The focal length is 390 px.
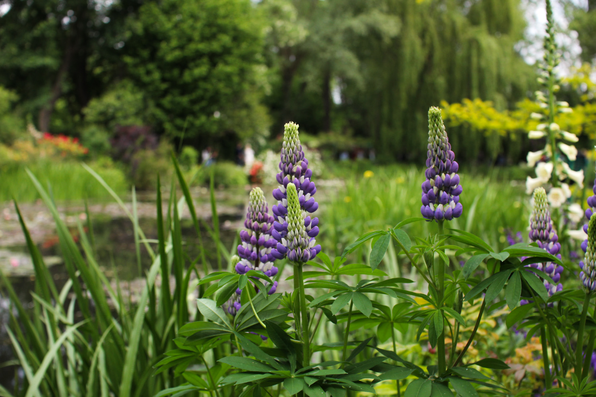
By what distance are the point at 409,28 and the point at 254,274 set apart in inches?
633

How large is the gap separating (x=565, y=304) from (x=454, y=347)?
1.70 ft

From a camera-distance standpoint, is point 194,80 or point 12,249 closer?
point 12,249

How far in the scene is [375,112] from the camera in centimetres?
1688

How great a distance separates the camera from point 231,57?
16.4 m

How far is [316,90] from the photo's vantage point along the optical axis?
75.8ft

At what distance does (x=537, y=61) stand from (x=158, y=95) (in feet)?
54.3

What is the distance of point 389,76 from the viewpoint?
15.3 meters

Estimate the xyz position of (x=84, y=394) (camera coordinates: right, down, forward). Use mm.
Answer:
(-782, 715, 1426)

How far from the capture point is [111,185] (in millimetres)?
8859

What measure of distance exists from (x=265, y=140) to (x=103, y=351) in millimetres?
20044

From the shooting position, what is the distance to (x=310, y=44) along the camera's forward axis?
19484 millimetres

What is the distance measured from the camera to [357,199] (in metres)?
4.66

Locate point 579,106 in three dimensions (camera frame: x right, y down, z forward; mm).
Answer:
(3052, -992, 4223)

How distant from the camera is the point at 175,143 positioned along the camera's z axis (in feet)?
57.4

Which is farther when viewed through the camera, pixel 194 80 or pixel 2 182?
pixel 194 80

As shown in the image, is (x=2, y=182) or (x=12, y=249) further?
(x=2, y=182)

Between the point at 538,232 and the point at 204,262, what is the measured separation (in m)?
1.02

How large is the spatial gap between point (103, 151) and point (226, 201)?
5604mm

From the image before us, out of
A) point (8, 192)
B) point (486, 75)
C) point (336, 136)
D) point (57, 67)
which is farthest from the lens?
point (336, 136)

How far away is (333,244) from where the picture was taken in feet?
13.0

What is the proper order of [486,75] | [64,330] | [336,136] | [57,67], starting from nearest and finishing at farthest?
[64,330] < [486,75] < [57,67] < [336,136]

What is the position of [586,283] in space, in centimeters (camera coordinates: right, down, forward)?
(53, 16, 72)
